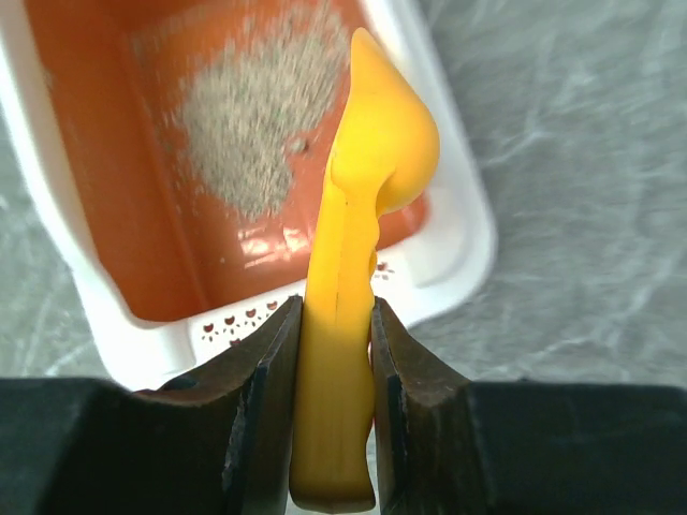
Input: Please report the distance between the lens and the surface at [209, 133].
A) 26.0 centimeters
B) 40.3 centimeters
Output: B) 40.3 centimeters
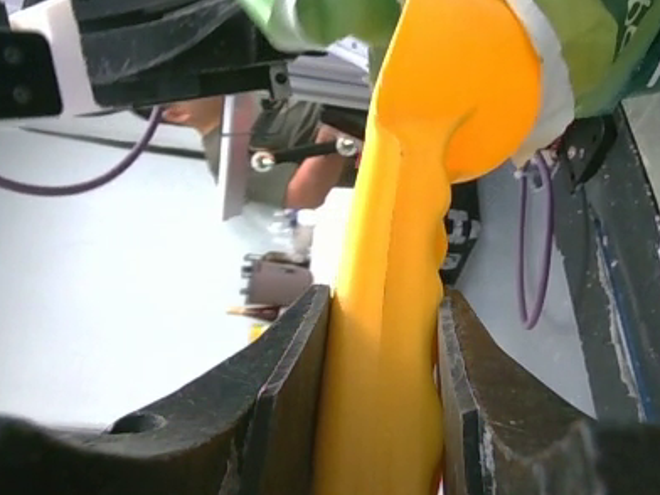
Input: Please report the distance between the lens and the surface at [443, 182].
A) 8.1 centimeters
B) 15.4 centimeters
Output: B) 15.4 centimeters
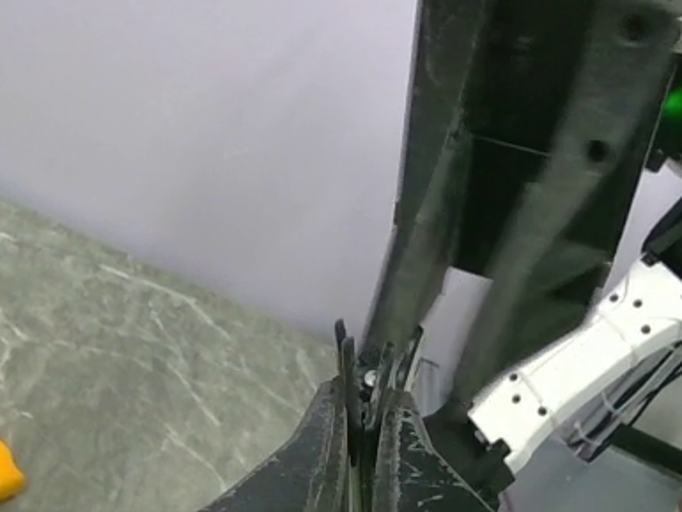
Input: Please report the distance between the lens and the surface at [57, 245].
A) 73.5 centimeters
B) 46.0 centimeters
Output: A) 73.5 centimeters
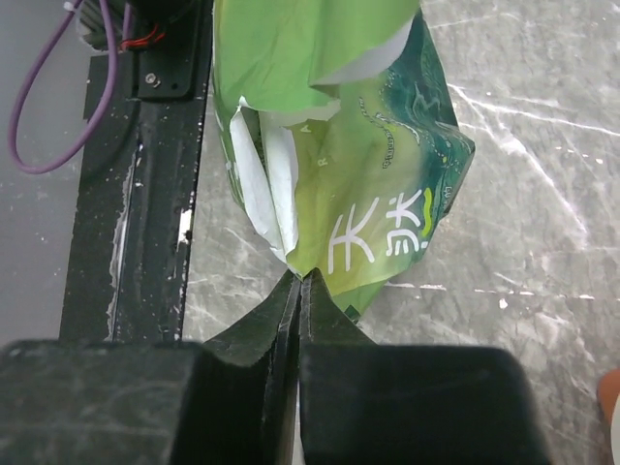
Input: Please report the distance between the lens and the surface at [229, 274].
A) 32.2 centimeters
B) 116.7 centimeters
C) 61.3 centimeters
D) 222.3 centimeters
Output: A) 32.2 centimeters
